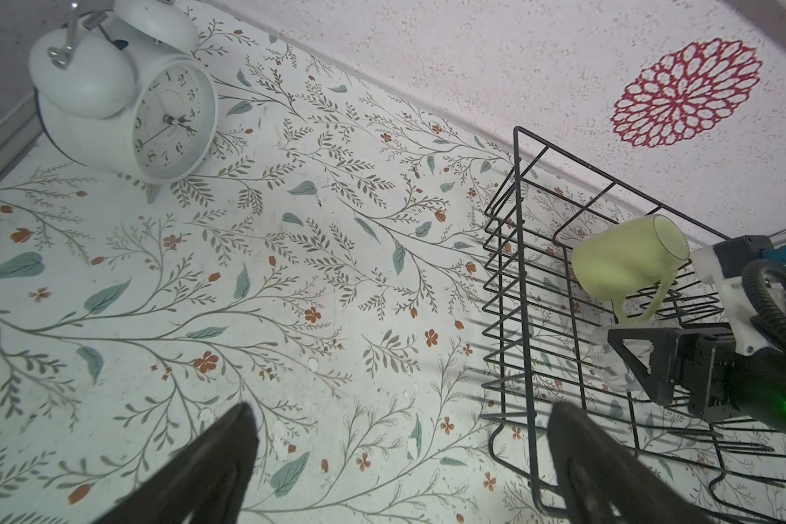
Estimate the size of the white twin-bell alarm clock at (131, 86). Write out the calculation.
Actual span ≈ 12.6 cm
Edge pixels: (68, 157), (190, 20)
Span in the image = sqrt((190 - 68)^2 + (157 - 20)^2) = 183 px
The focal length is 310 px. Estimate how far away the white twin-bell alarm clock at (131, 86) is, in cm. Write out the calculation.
Distance = focal length * actual span / span in the image = 310 * 12.6 / 183 = 21.3 cm
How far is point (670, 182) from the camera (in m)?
0.574
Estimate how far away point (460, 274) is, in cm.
37.4
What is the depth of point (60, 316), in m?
0.227
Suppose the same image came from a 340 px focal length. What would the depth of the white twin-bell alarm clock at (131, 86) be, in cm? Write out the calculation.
Distance = focal length * actual span / span in the image = 340 * 12.6 / 183 = 23.4 cm
